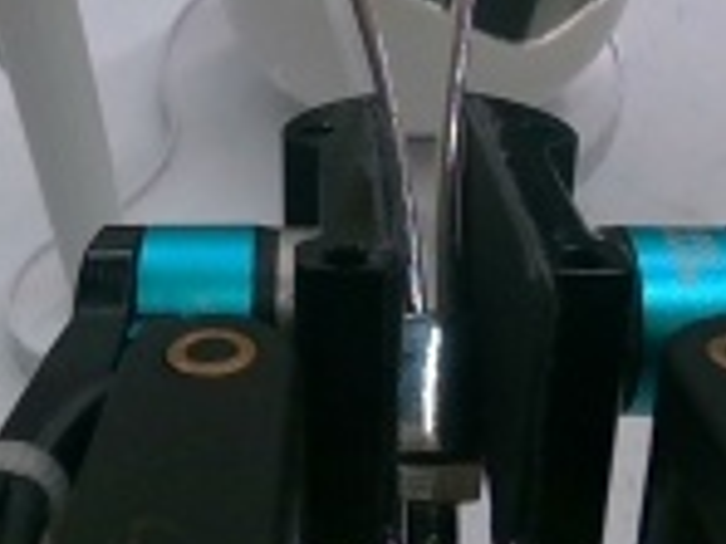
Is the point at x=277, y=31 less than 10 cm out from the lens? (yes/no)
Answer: no
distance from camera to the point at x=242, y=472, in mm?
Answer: about 64 mm
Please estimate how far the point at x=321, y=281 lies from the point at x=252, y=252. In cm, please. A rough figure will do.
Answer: about 1 cm
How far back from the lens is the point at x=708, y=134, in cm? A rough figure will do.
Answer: about 38 cm
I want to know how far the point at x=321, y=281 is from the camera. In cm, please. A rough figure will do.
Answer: about 8 cm
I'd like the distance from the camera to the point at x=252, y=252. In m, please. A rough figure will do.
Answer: about 0.09 m
